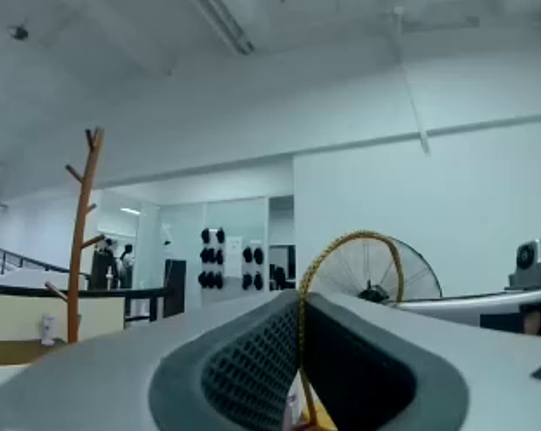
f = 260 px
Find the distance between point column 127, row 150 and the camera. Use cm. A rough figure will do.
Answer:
The camera is 311 centimetres from point column 127, row 150.
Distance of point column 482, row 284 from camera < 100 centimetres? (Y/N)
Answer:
N
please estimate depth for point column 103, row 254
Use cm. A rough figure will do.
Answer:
317 centimetres from the camera.
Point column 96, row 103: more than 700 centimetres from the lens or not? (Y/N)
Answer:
N
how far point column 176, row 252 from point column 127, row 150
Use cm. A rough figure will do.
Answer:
About 242 centimetres.
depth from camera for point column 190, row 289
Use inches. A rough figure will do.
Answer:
It's 186 inches away.
